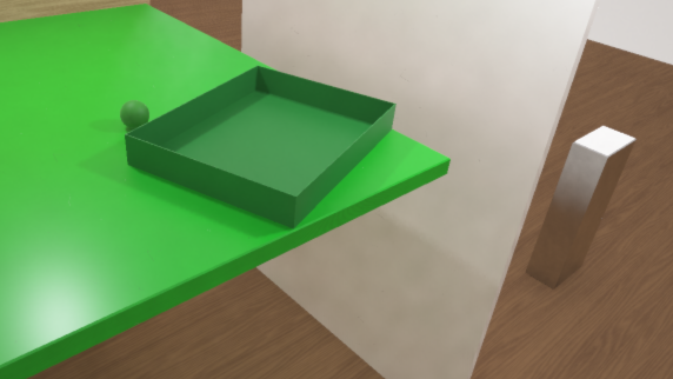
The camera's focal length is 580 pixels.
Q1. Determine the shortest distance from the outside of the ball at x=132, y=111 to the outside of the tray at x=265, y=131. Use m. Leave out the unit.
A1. 0.045

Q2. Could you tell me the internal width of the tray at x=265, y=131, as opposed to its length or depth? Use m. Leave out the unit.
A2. 0.256

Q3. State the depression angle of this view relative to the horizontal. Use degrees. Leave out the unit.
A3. 32

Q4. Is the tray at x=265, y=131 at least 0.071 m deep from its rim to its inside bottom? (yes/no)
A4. no

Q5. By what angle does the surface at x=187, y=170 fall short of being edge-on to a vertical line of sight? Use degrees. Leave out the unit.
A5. 0

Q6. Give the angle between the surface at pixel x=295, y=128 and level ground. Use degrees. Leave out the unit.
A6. 0

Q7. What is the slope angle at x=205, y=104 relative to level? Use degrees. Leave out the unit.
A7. 90

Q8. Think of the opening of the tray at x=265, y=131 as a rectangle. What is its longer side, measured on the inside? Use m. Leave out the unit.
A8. 0.322

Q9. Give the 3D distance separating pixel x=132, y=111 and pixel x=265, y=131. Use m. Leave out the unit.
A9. 0.199

